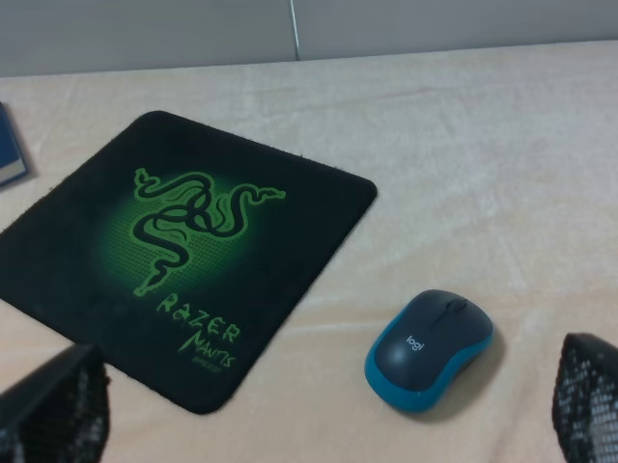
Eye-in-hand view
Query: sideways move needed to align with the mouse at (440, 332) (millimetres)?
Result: 82 mm right
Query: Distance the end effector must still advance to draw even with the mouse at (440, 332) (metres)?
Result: 0.22 m
